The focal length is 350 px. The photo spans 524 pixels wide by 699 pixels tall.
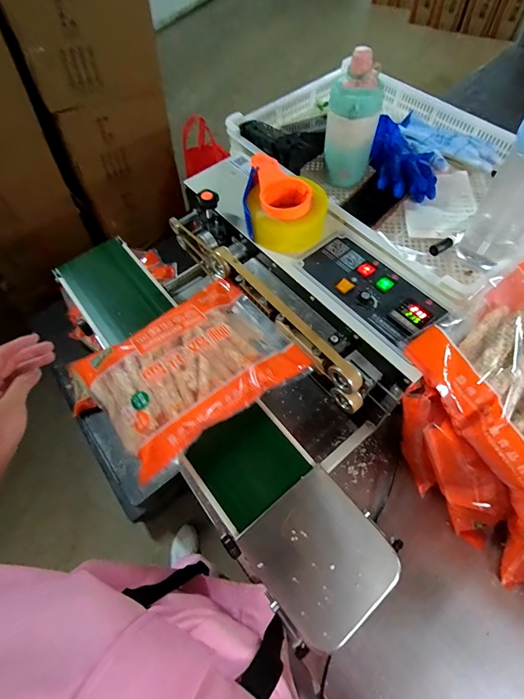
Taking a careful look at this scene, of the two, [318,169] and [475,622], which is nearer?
[475,622]

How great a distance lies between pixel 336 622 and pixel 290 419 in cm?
32.9

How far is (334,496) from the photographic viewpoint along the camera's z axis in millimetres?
478

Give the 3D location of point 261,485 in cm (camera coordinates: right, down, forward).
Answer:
(0.0, 19.1, 48.8)

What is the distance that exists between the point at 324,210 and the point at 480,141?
393 mm

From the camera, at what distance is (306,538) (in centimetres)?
45.5

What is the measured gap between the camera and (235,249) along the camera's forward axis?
610mm

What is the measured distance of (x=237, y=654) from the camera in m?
0.35

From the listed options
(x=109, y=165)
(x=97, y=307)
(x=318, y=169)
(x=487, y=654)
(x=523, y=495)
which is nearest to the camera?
(x=523, y=495)

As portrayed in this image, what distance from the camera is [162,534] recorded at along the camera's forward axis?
137.5 cm

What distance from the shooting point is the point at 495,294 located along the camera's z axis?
1.524 feet

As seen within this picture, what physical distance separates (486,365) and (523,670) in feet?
1.41

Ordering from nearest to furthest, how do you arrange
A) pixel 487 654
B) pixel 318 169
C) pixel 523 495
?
pixel 523 495 < pixel 487 654 < pixel 318 169

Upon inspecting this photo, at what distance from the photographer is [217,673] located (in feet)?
0.77

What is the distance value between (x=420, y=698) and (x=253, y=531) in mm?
336

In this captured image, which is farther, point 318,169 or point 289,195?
point 318,169

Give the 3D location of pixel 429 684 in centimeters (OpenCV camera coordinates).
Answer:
(23.5, 47.2, 49.1)

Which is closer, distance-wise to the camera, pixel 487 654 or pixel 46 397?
pixel 487 654

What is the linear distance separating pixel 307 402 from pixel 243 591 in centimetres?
33.7

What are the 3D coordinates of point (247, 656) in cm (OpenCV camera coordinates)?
(-1.4, 30.9, 35.0)

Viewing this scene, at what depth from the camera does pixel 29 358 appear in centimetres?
44.8

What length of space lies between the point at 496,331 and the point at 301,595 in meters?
0.41

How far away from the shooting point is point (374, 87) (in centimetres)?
54.9
